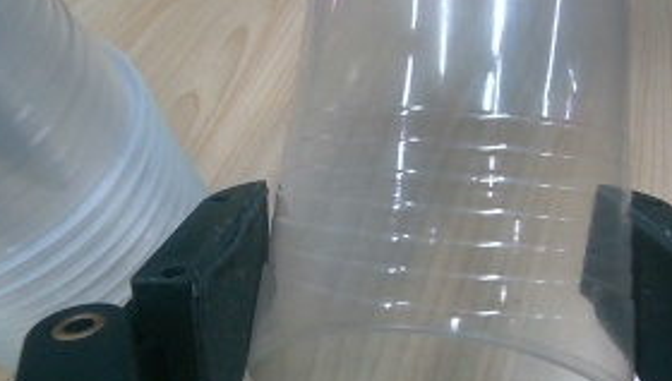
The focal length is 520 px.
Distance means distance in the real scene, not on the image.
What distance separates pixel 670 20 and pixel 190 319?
0.263 m

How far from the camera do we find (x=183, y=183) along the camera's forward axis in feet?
0.456

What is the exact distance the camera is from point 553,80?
74mm

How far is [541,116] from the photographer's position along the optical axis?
0.243 ft

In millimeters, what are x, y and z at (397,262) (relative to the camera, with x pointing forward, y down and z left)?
(77, 11, -9)

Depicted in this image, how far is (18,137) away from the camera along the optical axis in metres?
0.093

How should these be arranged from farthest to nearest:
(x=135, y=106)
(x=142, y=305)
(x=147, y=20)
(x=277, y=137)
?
1. (x=147, y=20)
2. (x=277, y=137)
3. (x=135, y=106)
4. (x=142, y=305)

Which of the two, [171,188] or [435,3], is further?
[171,188]

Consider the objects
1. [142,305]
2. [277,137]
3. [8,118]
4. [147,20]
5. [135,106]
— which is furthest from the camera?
[147,20]

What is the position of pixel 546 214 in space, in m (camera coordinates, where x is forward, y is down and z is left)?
(0.074, 0.003, -0.031)

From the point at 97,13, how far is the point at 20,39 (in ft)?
0.779

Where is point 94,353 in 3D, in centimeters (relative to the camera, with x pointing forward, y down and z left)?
(6.4, 1.9, 2.8)

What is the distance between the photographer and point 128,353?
0.064m

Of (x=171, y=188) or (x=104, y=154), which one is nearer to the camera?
(x=104, y=154)

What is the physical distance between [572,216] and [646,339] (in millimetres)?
24

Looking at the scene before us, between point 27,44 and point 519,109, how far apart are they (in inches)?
3.26

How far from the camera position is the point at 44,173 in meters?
0.098

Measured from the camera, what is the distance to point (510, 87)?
0.074 m

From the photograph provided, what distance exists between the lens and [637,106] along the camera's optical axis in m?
0.209

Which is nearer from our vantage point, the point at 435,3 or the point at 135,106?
the point at 435,3

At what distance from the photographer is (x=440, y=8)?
0.248 feet

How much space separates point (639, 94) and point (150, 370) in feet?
0.720
